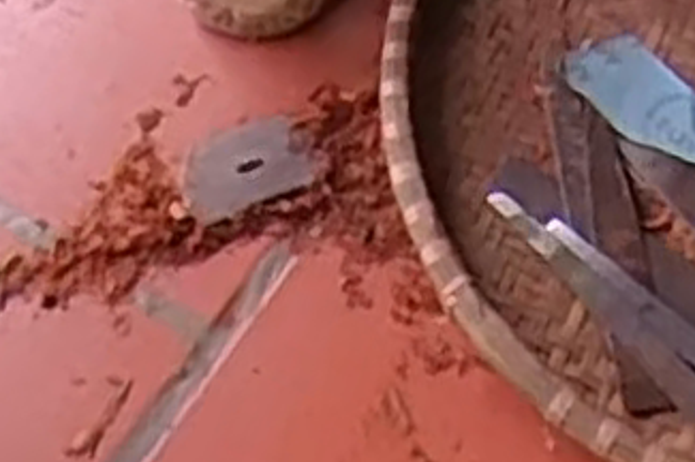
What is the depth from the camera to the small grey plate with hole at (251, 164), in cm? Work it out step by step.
Edges: (183, 198), (312, 145)
Physical size across the view ≈ 5.6 cm
Apparent size = √((312 − 183)² + (198 − 145)²) = 139 px
Focal length ≈ 1420 px
Distance = focal length × physical size ÷ apparent size = 1420 × 5.6 ÷ 139 = 57.2 cm
